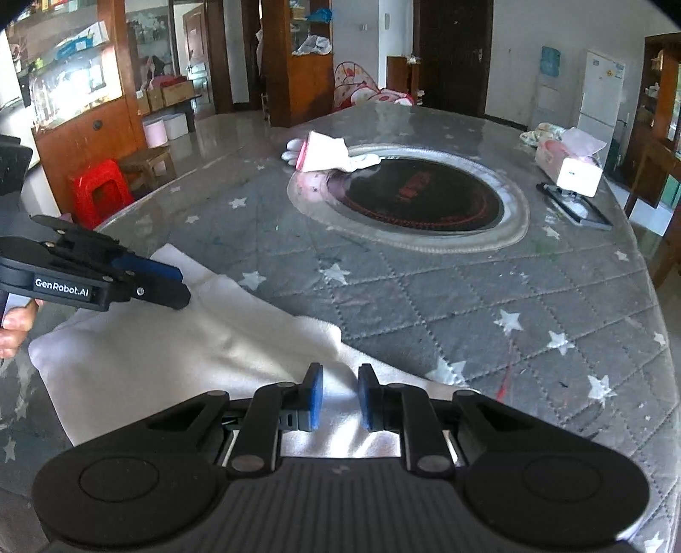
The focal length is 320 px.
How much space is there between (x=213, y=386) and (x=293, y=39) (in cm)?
370.5

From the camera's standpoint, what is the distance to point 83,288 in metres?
0.132

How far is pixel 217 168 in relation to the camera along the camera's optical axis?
1.508 ft

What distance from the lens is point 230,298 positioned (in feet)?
0.687

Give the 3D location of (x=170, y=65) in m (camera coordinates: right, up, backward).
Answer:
(-2.407, 3.258, -3.116)

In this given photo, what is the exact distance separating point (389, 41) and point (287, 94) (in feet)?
4.762

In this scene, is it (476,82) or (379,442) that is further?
(476,82)

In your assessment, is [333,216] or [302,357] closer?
[302,357]

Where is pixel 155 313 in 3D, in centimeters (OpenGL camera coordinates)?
(-13.1, -1.3, -19.7)

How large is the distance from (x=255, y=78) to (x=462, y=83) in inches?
108.63

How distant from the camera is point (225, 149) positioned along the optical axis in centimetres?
270.4

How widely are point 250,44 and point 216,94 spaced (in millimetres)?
939

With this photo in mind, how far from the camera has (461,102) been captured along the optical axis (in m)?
3.461

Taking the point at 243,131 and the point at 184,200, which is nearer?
the point at 184,200

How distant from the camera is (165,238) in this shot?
0.310 metres

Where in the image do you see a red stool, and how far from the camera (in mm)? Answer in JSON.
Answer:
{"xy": [102, 196], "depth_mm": 1323}

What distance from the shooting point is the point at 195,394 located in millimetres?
153

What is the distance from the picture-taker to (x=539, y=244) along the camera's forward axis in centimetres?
29.0
